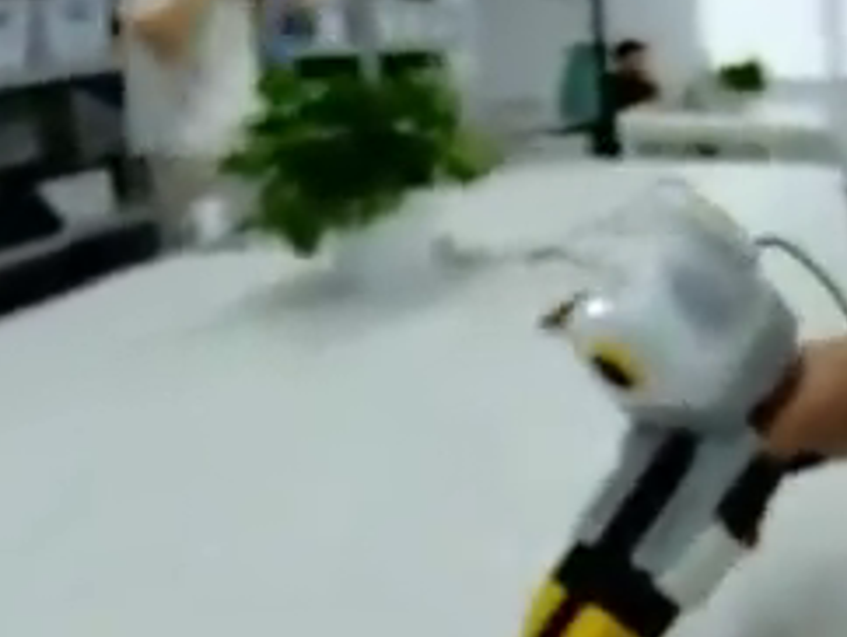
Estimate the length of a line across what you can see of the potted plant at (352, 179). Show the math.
True size ≈ 23.5 cm
Edge pixels: (326, 242), (399, 72)
Apparent size = sqrt((399 - 326)^2 + (242 - 72)^2) = 185 px
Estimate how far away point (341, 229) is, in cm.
91.9
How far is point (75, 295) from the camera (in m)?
1.17
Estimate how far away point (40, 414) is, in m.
0.69
